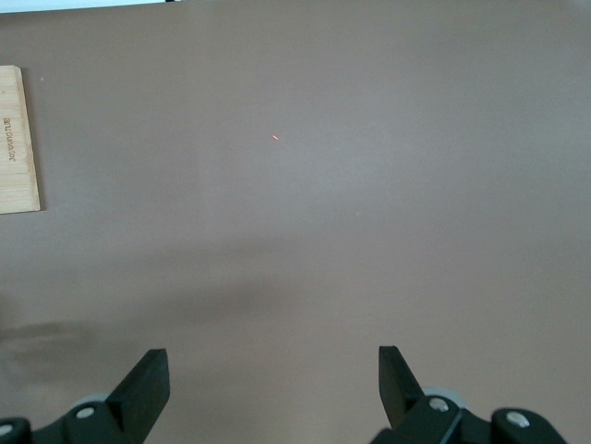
- Depth comparison between the spot at pixel (171, 279) and the spot at pixel (147, 355): which is farther?
- The spot at pixel (171, 279).
- From this vantage point, how far off is the spot at pixel (542, 87), in millimeters? A rough figure will do.
- 633 millimetres.
- Is the spot at pixel (234, 329) more distant from the camera than 1000 millimetres? Answer yes or no.
- No.
- Is the spot at pixel (350, 97) less than 400 millimetres from the camera? Answer yes or no.
- No.
- Let me know whether the spot at pixel (214, 239) is farther from the camera than 300 millimetres. Answer yes or no.
- Yes.
